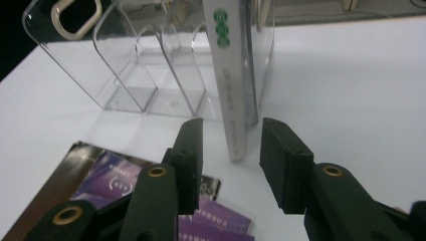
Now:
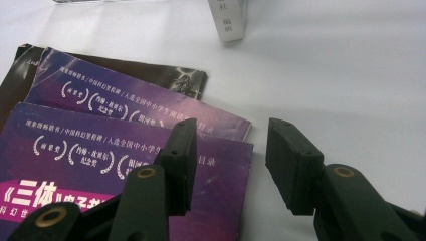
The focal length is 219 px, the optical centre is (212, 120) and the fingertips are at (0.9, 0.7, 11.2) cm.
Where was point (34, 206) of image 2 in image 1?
out of view
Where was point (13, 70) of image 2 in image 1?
[67, 161]
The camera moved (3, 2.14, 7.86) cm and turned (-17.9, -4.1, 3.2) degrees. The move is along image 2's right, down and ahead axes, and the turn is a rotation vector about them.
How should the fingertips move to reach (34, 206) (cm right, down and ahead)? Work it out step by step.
In image 1: out of view, so can't triangulate
Estimated depth ≈ 14.1 cm
Right of the camera ≈ -11.6 cm
Down from the camera ≈ 5.6 cm
Offset = (right, down, depth) - fingertips = (-11.6, 5.6, 14.1) - (0.9, 0.7, 11.2) = (-12.5, 4.9, 2.9) cm
Between the fingers? no
